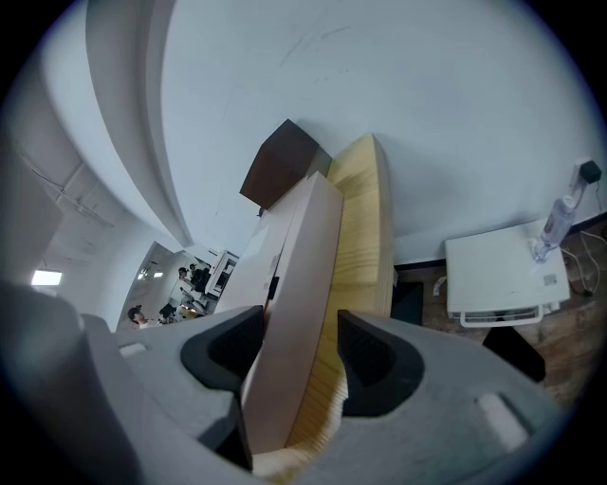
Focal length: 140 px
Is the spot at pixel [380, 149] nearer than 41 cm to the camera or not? Yes
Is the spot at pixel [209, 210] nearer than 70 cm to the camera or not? No
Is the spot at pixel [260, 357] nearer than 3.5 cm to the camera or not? No
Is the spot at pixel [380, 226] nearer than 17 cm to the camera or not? Yes
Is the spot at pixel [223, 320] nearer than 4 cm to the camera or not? No
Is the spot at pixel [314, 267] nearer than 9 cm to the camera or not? No
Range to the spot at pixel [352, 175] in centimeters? 21.8
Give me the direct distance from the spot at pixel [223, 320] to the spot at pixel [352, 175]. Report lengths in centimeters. 24.8
